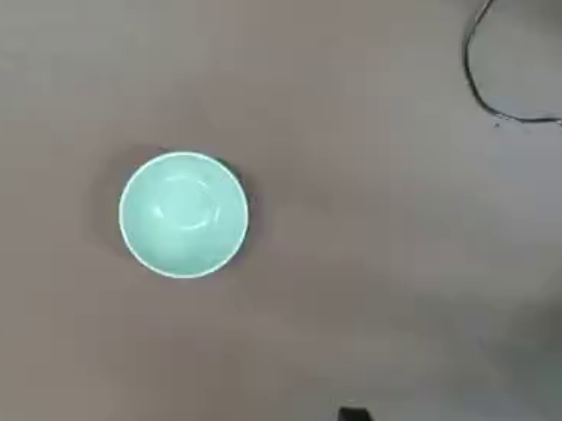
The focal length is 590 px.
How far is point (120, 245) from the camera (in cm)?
61.4
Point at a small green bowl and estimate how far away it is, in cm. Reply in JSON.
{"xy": [184, 212], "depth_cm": 60.0}
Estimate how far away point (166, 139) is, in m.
0.590
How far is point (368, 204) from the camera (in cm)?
60.3
